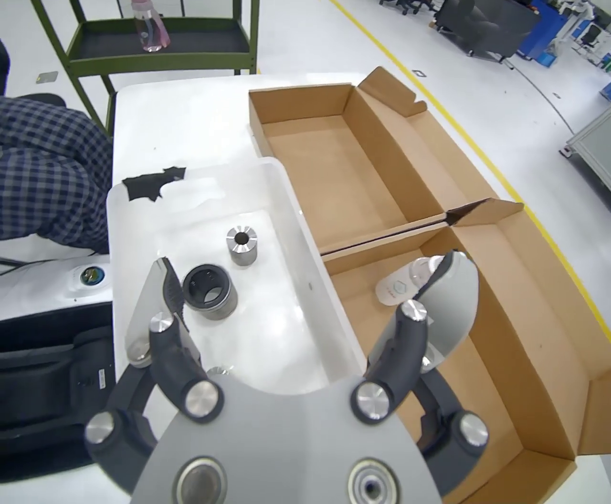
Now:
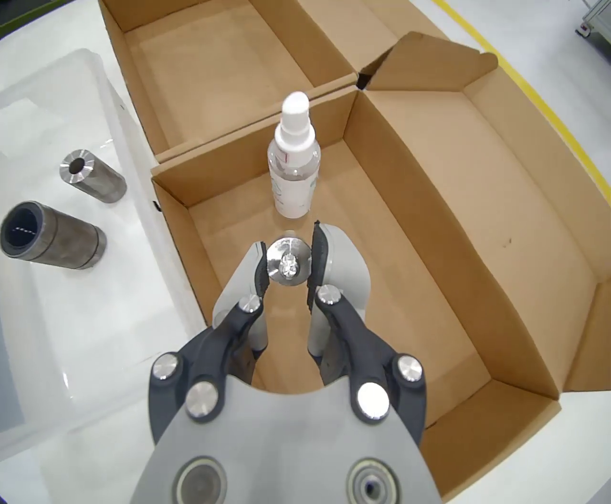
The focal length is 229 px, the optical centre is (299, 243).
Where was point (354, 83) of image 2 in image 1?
[444, 220]
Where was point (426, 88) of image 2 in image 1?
[480, 223]
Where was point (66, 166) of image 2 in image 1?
[232, 238]
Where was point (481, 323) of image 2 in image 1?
[521, 404]
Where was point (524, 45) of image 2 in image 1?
[516, 162]
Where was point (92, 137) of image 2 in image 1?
[233, 209]
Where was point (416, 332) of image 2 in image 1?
[474, 409]
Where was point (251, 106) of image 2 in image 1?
[354, 210]
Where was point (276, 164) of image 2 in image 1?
[417, 279]
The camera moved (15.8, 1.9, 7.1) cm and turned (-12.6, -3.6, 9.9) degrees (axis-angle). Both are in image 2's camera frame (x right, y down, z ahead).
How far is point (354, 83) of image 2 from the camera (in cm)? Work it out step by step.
Match in image 1: (444, 220)
Lens distortion: small
Without the rotation = (444, 220) rotated by (12.6, 3.6, -9.9) degrees = (464, 136)
Disparity in x = 464 - 354 = 110 px
Pixels from centre = 464 - 299 = 165 px
Depth = (focal length · move right - pixels from centre · move ahead) / disparity = (229 · 15.8 - 165 · 7.1) / 110 = (3618.2 - 1171.5) / 110 = 2446.7 / 110 = 22.2 cm
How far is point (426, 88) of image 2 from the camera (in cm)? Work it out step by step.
Match in image 1: (480, 223)
Lens distortion: too large to triangulate
Estimated depth ≈ 25.4 cm
